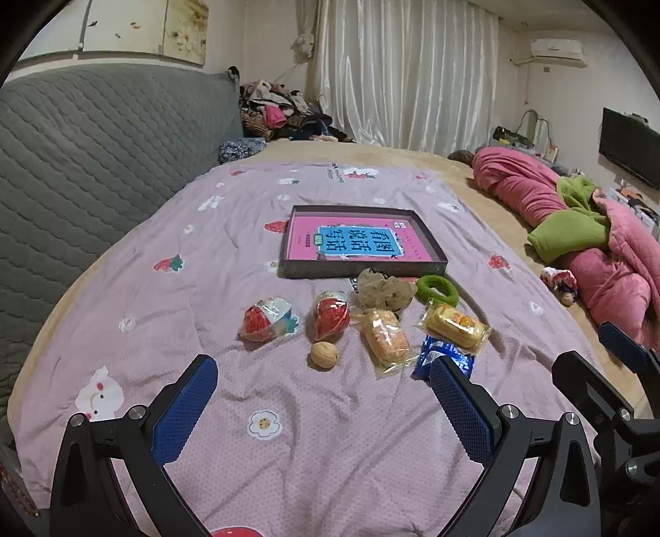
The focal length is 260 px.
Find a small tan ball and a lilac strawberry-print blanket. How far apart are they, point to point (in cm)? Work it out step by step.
Small tan ball: at (324, 353), depth ≈ 29.0 cm
Lilac strawberry-print blanket: at (292, 450), depth ≈ 21.0 cm
Gap across the image ≈ 8.8 cm
Depth gap = 29.0 − 21.0 = 8.0 cm
Distance = √(gap across the image² + depth gap²) = √(8.8² + 8.0²) = 11.9 cm
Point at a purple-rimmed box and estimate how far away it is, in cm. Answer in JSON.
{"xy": [328, 241], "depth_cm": 52.7}
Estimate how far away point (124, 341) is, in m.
0.275
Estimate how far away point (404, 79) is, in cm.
197.0
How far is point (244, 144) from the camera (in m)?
1.228
